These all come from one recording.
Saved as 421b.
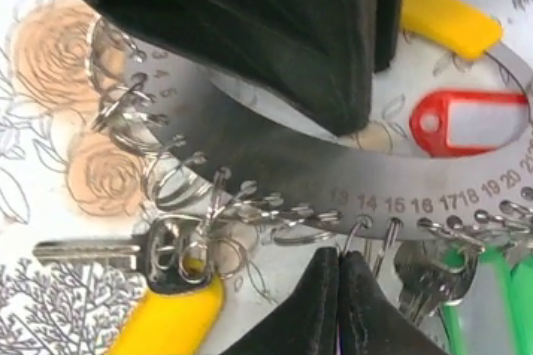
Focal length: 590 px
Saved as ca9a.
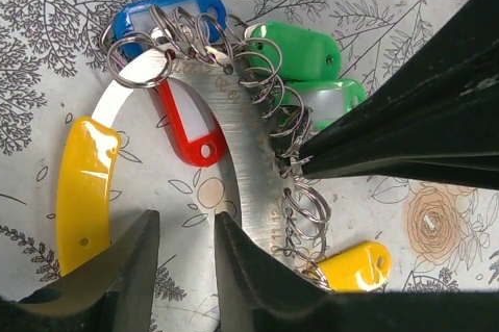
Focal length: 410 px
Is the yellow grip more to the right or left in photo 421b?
Right

